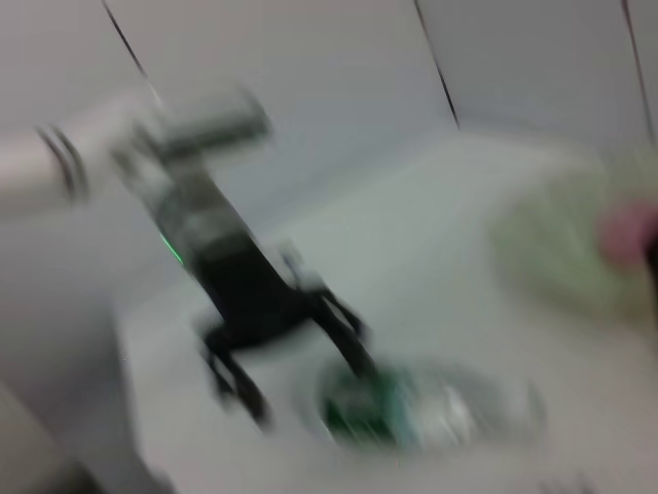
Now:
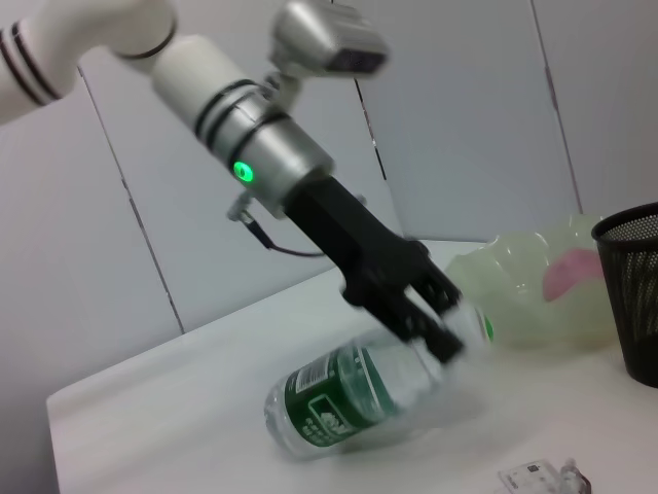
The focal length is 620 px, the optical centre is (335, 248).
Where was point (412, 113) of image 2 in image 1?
out of view
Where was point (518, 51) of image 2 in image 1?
out of view
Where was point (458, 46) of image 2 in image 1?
out of view
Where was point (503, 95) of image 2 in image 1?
out of view
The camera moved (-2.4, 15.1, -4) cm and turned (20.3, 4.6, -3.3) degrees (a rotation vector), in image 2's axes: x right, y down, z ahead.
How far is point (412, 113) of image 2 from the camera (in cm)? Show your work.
In image 1: out of view, so can't triangulate
Depth ≈ 92.2 cm
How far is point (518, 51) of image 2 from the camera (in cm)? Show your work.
In image 1: out of view, so can't triangulate
Depth ≈ 70.2 cm
